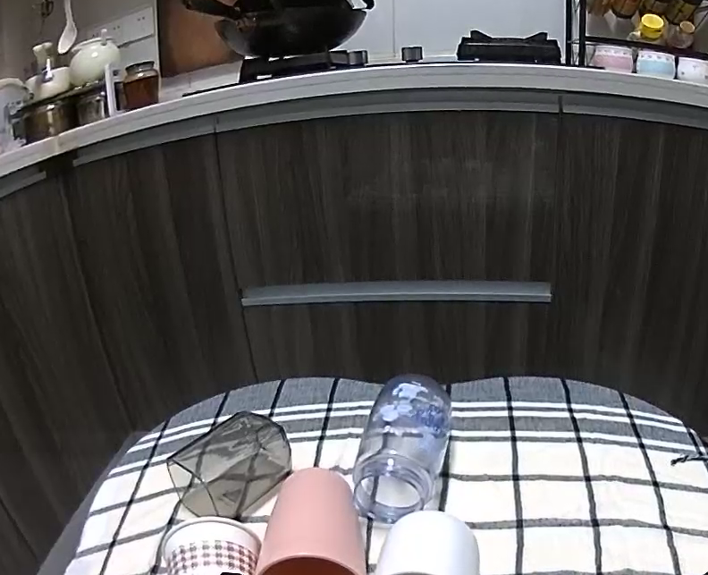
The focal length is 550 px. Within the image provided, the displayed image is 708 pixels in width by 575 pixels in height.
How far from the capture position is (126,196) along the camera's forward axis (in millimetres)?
1052

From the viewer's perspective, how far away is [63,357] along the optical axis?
106.0 cm

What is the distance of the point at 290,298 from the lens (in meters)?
1.065

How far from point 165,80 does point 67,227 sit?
62.5 centimetres

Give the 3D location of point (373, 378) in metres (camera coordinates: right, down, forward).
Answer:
(0.038, 0.181, 1.093)

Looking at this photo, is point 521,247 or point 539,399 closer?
point 539,399

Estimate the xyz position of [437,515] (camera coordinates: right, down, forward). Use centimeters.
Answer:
(5.2, 14.6, 33.1)

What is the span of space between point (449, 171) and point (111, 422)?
0.931m

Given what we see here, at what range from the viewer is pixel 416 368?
1067mm

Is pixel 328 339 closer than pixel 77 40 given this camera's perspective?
Yes

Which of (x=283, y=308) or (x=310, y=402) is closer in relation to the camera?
(x=310, y=402)

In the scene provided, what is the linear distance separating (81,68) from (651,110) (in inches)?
55.66

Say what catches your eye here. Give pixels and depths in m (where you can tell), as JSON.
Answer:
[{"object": "pink cup", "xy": [314, 553], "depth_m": 0.297}, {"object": "white cup", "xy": [427, 570], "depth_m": 0.280}, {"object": "houndstooth paper cup", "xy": [202, 562], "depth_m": 0.309}, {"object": "clear plastic cup", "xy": [403, 445]}, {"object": "smoky square cup", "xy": [233, 469], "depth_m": 0.447}]

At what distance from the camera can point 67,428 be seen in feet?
3.441

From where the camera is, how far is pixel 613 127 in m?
0.827

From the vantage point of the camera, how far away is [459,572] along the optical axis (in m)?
0.282

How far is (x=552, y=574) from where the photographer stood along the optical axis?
331mm

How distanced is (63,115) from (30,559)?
46.14 inches
